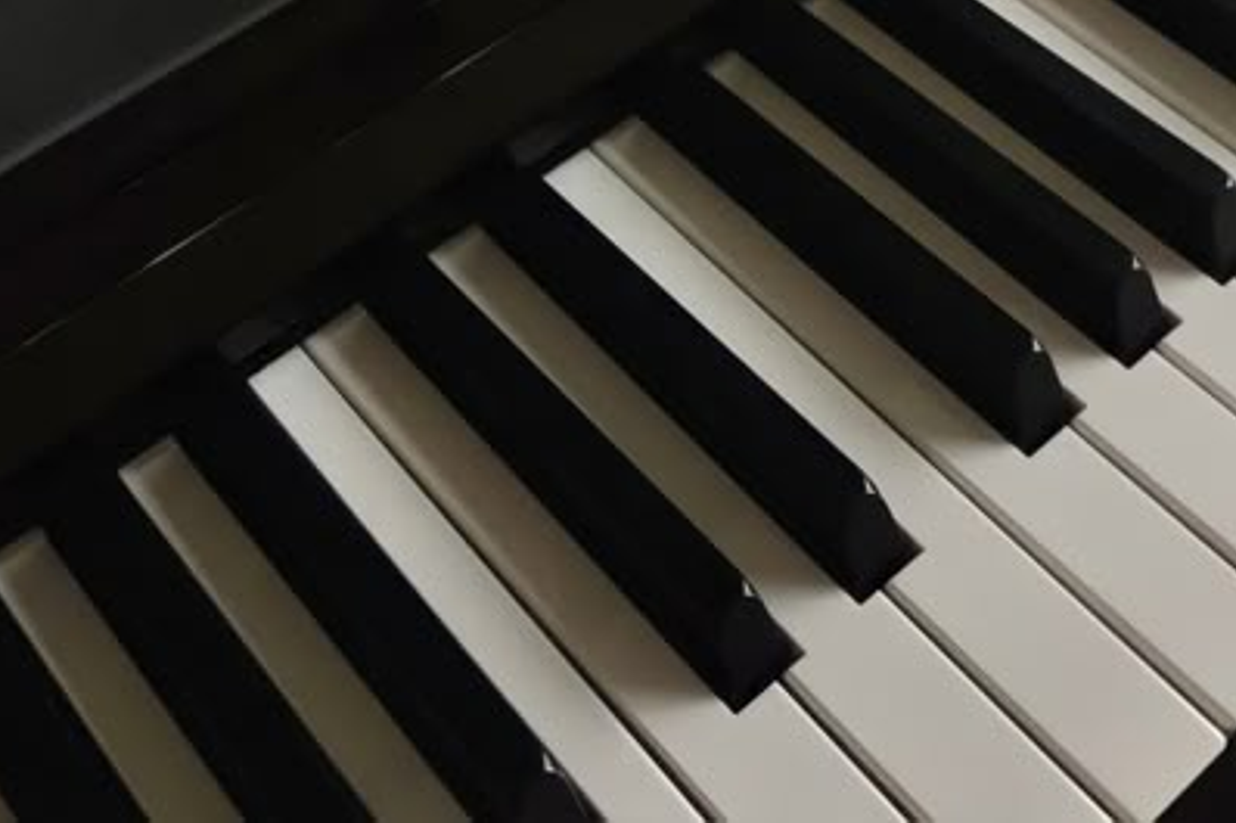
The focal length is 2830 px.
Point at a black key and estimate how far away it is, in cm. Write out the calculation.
Location: (585, 482)
Edge pixels: (380, 268), (771, 681)
Apparent span = sqrt((771 - 380)^2 + (681 - 268)^2) = 569 px
True span ≈ 8.3 cm
Distance from the camera = focal length * true span / apparent span = 2830 * 8.3 / 569 = 41.3 cm
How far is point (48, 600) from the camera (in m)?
0.41
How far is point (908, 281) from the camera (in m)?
0.43
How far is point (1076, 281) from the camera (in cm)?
43.0
